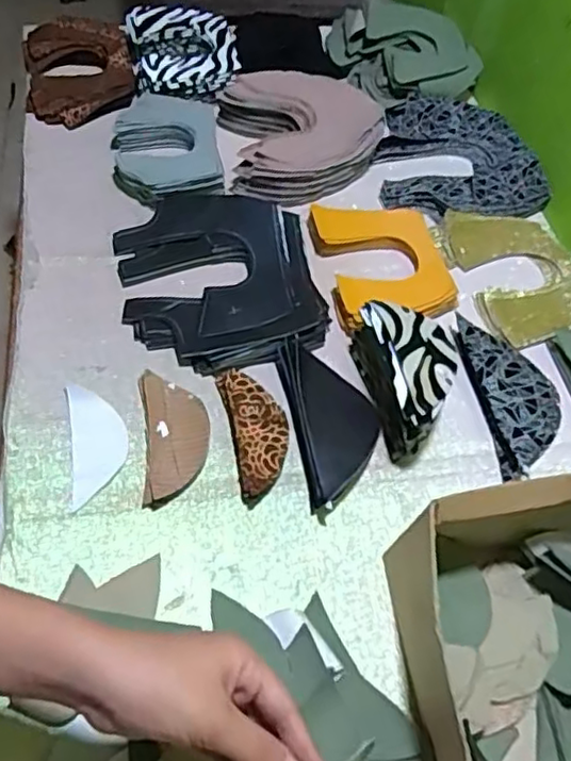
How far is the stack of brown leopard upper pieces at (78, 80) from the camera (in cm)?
88.3
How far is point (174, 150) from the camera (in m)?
0.775
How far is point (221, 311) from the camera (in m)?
0.666
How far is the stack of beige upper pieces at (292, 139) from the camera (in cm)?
81.0
